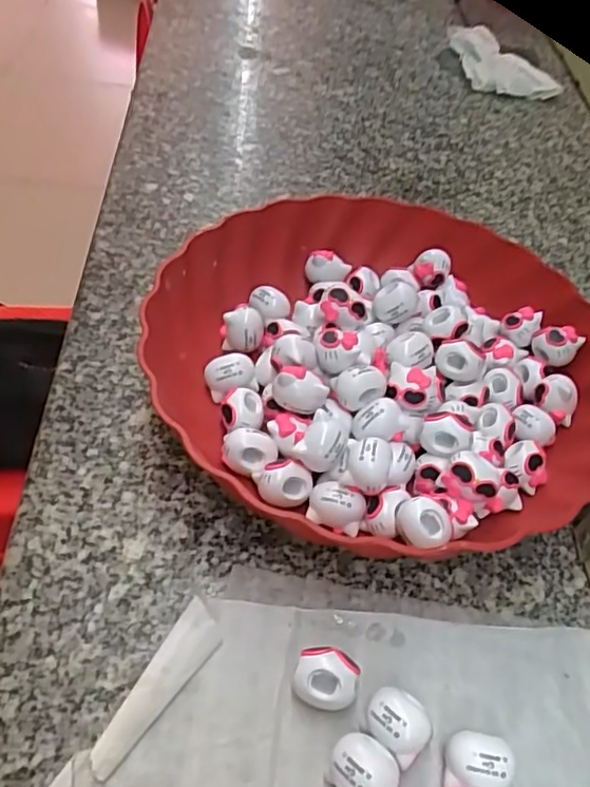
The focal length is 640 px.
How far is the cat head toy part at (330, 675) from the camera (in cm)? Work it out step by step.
Opposite edges: (292, 679), (359, 679)
Actual size ≈ 2.6 cm
Apparent size = 359 - 292 = 67 px
Distance from the camera = focal length · actual size / apparent size = 640 · 2.6 / 67 = 24.8 cm
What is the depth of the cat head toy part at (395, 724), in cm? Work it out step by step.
Opposite edges: (374, 694), (423, 750)
Actual size ≈ 2.8 cm
Apparent size = √((423 - 374)² + (750 - 694)²) = 74 px
Distance from the camera = focal length · actual size / apparent size = 640 · 2.8 / 74 = 24.2 cm
